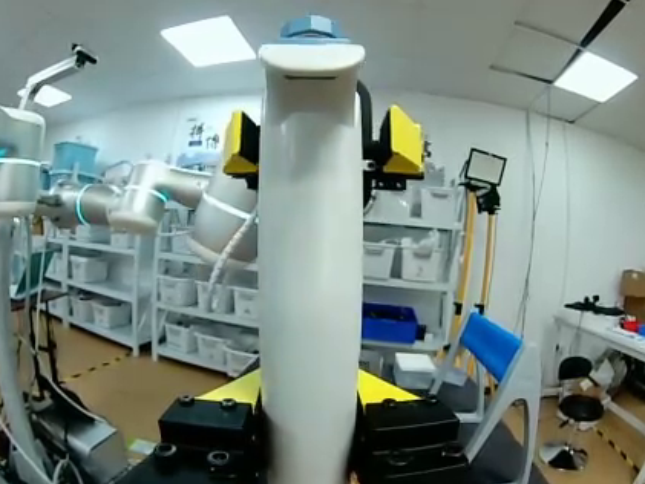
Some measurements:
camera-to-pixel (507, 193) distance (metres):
2.53
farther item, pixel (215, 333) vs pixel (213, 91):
pixel (213, 91)
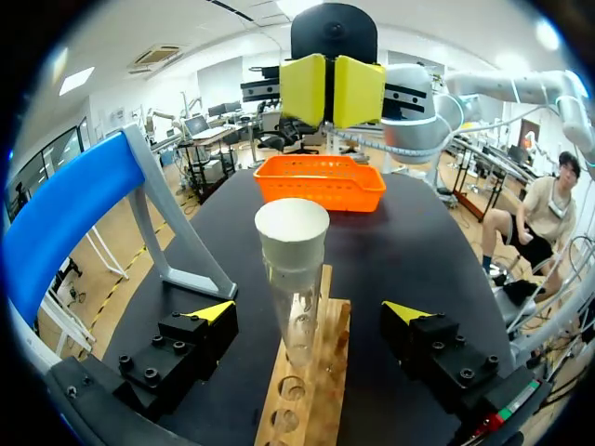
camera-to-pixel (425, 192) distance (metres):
0.53
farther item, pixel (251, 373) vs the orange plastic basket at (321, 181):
orange plastic basket at (321, 181)
